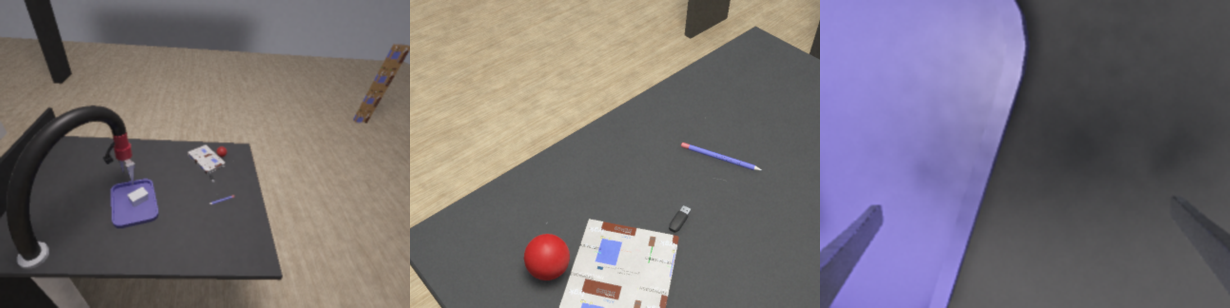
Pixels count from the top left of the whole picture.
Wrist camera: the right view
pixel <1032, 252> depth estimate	0.173 meters.
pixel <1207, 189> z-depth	0.160 meters.
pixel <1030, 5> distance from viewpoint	0.143 meters.
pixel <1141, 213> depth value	0.165 meters.
